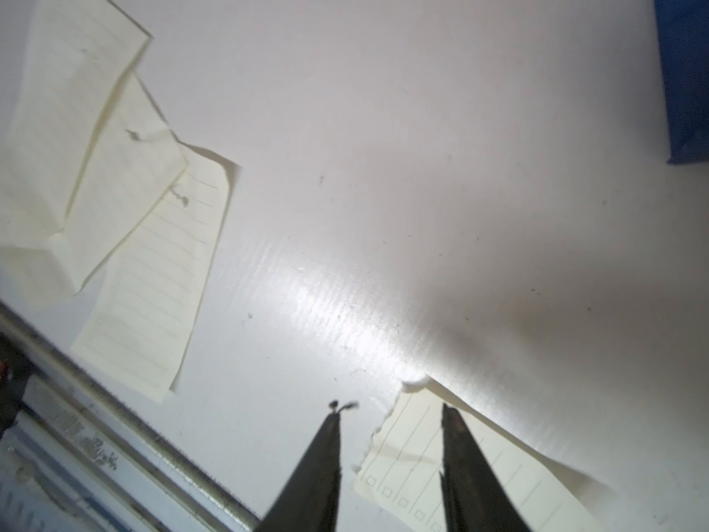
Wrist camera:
| nearer the camera, the spot at (546, 225) or the lone receipt at (407, 465) | the spot at (546, 225) |
| camera proximity the spot at (429, 455) vs the spot at (548, 147) | the spot at (548, 147) |
| the spot at (547, 467) depth from viewpoint | 136 mm |
| the spot at (338, 235) depth estimate | 159 mm |
| depth reading for the spot at (461, 337) | 144 mm |
